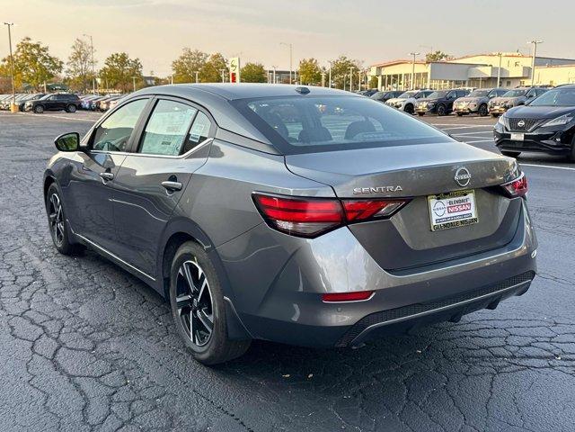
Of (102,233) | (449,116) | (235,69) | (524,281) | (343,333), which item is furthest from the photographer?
(449,116)

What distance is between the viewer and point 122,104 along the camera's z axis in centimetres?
454

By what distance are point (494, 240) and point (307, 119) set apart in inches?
51.9

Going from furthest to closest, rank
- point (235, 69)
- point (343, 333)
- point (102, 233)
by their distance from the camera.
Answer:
point (235, 69) → point (102, 233) → point (343, 333)

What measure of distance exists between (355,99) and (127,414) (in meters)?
2.56

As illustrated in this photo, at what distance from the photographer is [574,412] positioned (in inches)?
113

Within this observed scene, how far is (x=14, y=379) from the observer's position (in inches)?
128

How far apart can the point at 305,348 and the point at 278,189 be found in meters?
1.33

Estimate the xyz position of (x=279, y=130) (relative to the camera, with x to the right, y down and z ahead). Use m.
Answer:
(-0.04, -0.48, 3.27)

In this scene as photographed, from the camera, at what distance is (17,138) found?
22.1 meters

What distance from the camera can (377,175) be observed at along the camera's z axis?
8.91ft

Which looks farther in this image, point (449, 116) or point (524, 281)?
point (449, 116)

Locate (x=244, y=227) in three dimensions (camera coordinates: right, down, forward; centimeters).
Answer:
(-21, 6, 286)

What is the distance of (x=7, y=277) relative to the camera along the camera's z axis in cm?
500

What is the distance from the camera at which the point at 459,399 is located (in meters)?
3.00

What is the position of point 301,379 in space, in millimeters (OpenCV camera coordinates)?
(79, 919, 3242)

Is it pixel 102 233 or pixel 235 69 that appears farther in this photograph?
pixel 235 69

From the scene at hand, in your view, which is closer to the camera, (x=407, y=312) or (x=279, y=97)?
(x=407, y=312)

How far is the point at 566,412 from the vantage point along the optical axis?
288 centimetres

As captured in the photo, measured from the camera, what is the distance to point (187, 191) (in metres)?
3.30

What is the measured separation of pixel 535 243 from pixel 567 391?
32.6 inches

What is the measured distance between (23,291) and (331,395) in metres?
2.89

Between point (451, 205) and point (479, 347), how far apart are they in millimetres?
1168
